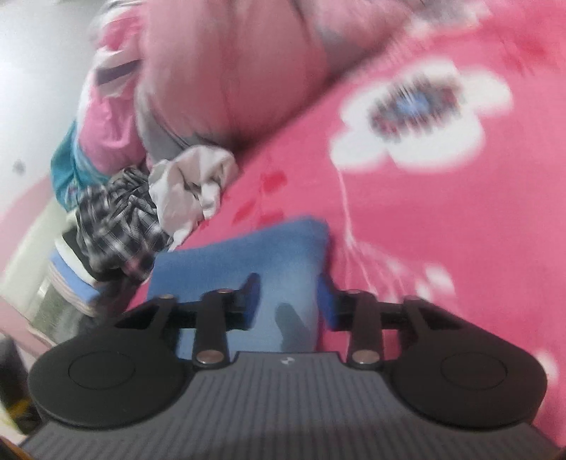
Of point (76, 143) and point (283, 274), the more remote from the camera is point (76, 143).
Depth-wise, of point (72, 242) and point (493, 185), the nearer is point (493, 185).
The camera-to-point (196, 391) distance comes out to 4.4 centimetres.
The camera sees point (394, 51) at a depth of 40.9 centimetres.
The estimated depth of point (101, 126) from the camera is 51.0 centimetres.
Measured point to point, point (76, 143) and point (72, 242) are 28.8 centimetres apart.
